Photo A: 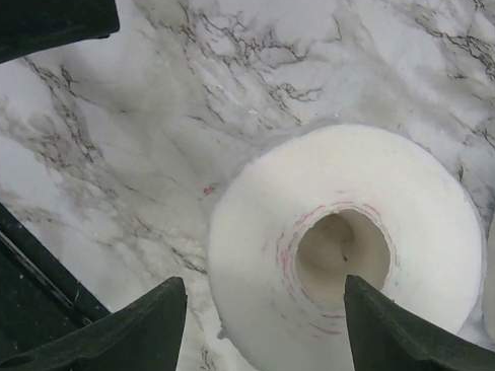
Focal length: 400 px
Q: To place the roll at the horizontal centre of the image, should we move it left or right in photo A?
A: Left
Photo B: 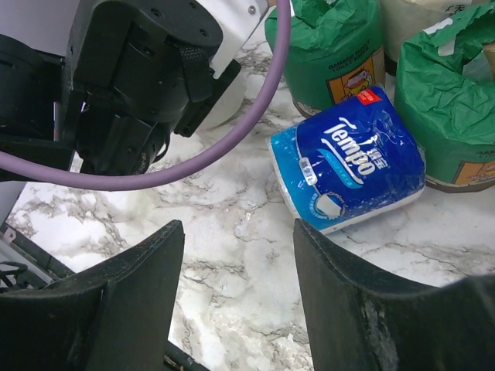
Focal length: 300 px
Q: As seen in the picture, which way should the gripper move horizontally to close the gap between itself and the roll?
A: Right
